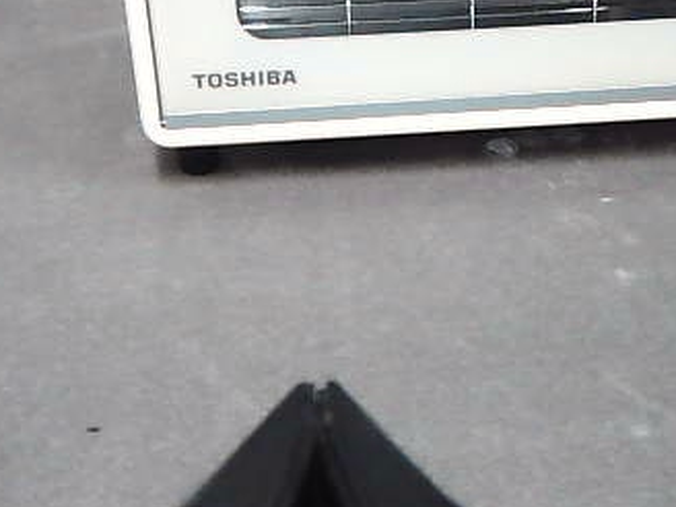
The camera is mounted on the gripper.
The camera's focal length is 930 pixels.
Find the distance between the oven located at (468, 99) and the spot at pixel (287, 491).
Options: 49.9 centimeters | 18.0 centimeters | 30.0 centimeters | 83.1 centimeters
30.0 centimeters
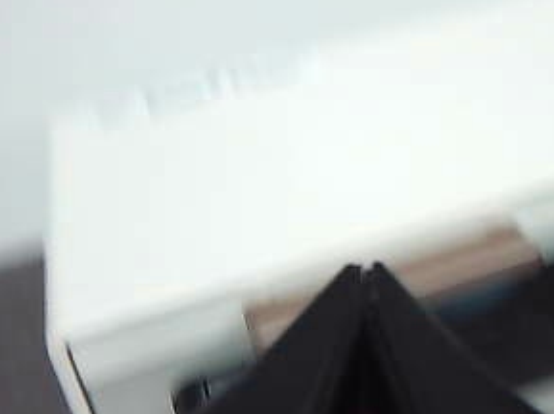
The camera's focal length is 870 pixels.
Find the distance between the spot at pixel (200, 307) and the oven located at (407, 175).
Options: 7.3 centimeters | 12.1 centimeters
12.1 centimeters
